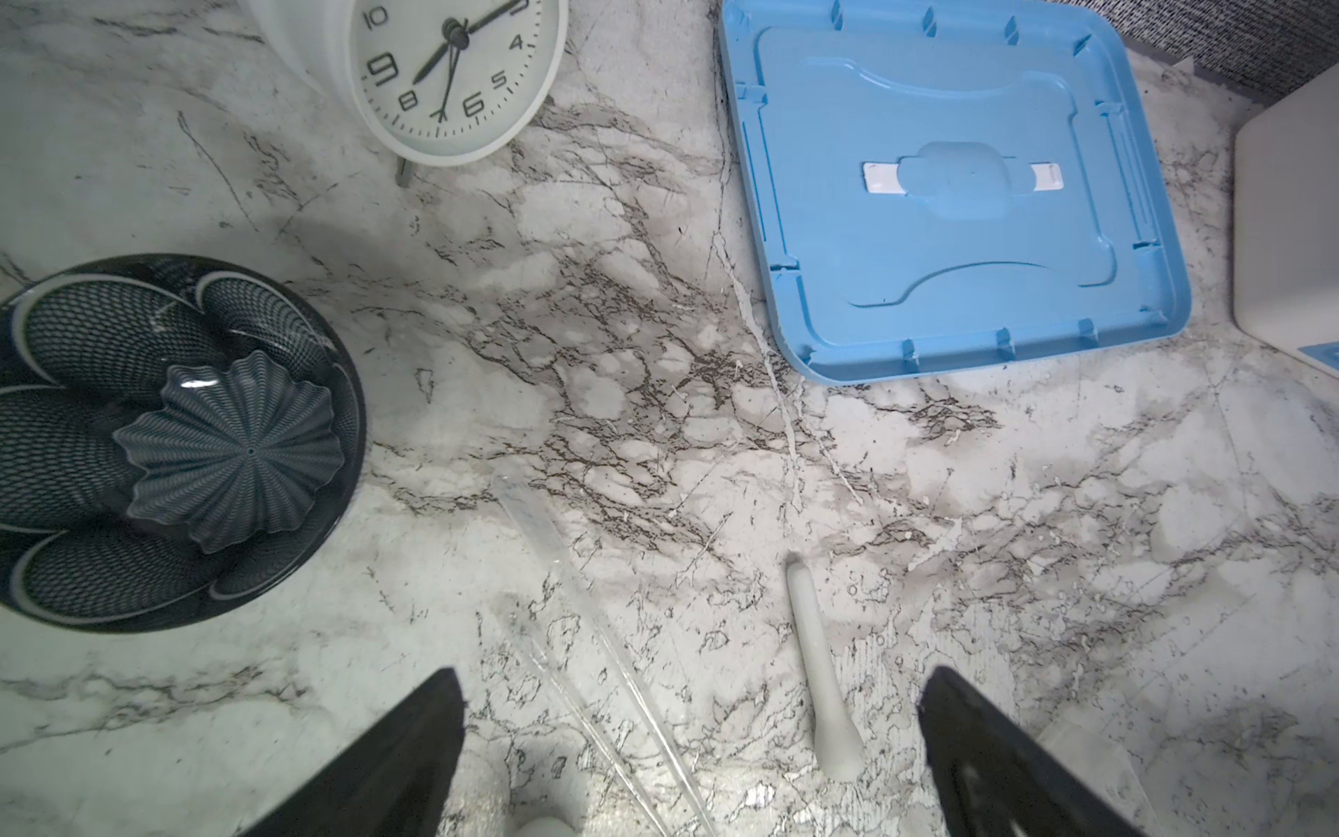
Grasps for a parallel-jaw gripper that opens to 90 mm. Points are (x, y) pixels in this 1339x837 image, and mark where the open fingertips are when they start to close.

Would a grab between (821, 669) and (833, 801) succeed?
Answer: No

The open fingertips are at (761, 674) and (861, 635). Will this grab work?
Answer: Yes

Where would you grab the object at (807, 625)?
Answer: [[783, 670], [845, 655]]

